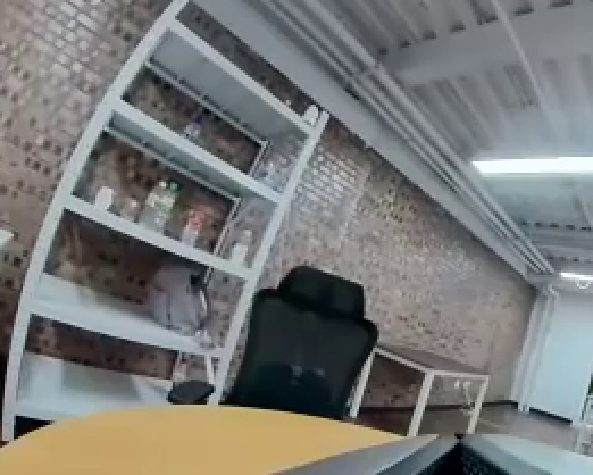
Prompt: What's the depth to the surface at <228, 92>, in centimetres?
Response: 171.2 centimetres.

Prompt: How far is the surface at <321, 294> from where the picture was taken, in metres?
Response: 1.248 metres.

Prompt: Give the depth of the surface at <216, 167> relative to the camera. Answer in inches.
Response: 60.9 inches.

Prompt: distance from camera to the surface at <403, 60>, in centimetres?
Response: 206.9 centimetres.

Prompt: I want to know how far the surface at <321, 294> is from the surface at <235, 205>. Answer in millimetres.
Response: 1085 millimetres.

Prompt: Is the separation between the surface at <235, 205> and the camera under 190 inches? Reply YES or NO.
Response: YES.

